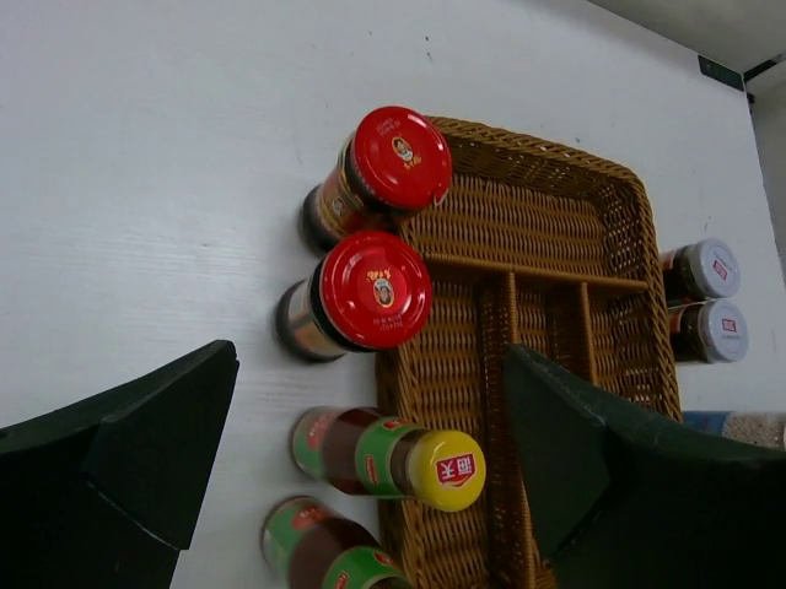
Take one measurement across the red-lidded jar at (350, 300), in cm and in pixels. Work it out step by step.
Physical size ≈ 5.9 cm
Edges: (318, 265), (392, 346)
Size in pixels = sqrt((392 - 318)^2 + (346 - 265)^2) = 110 px
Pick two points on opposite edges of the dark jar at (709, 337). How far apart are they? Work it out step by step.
Physical size ≈ 5.6 cm
Edges: (707, 303), (711, 362)
Size in pixels = sqrt((711 - 707)^2 + (362 - 303)^2) = 59 px
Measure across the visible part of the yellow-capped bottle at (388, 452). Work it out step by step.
Physical size ≈ 3.9 cm
Edges: (381, 497), (395, 417)
Size in pixels = sqrt((395 - 381)^2 + (497 - 417)^2) = 81 px
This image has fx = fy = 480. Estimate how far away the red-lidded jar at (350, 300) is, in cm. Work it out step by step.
Distance from the camera = focal length * physical size / size in pixels = 480 * 5.9 / 110 = 25.7 cm
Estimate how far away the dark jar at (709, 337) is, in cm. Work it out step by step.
Distance from the camera = focal length * physical size / size in pixels = 480 * 5.6 / 59 = 45.6 cm
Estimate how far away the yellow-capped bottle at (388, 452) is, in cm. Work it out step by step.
Distance from the camera = focal length * physical size / size in pixels = 480 * 3.9 / 81 = 23.1 cm
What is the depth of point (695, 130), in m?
0.675
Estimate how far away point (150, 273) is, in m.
0.342
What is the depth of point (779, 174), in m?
0.745
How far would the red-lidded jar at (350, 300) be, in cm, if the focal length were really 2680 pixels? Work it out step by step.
Distance from the camera = focal length * physical size / size in pixels = 2680 * 5.9 / 110 = 143.7 cm
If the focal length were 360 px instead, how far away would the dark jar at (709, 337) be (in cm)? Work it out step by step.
Distance from the camera = focal length * physical size / size in pixels = 360 * 5.6 / 59 = 34.2 cm
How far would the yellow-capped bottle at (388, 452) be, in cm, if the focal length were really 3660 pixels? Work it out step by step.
Distance from the camera = focal length * physical size / size in pixels = 3660 * 3.9 / 81 = 176.2 cm
